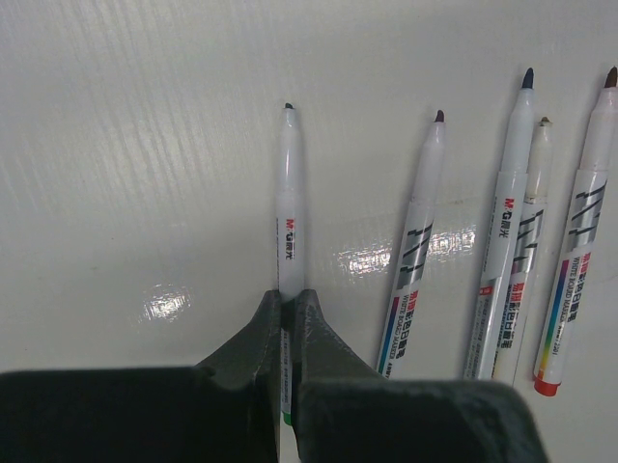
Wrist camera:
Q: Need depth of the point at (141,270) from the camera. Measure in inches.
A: About 5.6 inches
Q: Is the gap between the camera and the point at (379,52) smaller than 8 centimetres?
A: No
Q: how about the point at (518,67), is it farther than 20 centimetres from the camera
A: No
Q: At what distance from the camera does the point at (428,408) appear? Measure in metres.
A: About 0.033 metres
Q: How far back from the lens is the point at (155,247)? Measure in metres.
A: About 0.140 metres
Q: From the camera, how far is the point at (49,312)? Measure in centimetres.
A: About 14.5 centimetres
